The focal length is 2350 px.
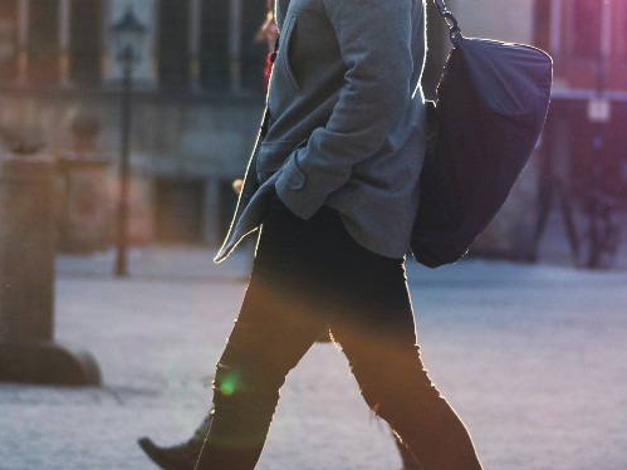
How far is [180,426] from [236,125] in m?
24.1

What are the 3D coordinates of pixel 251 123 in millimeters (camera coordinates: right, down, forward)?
(-943, -1703, 36031)

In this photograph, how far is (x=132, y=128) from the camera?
35.3m

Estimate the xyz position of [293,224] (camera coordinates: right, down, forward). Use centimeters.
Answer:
(-5, -3, 577)

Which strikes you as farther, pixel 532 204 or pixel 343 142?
pixel 532 204

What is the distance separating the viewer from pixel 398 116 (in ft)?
18.9

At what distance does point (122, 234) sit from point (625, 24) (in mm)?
35959

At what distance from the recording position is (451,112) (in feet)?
19.3

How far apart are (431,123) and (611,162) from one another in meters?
58.5

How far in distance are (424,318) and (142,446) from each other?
43.0ft

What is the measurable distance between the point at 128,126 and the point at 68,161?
96cm

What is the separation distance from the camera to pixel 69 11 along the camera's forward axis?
35.3 metres

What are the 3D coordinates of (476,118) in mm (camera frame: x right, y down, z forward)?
(409, -291, 5876)

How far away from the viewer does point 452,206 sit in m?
5.87

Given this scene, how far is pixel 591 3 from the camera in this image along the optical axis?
2423 inches

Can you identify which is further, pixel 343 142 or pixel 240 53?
pixel 240 53

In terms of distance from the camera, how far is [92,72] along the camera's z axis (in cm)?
3541

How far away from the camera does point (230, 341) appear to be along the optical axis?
5.90 meters

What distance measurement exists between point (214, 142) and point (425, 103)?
2952 centimetres

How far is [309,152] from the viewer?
5.67 m
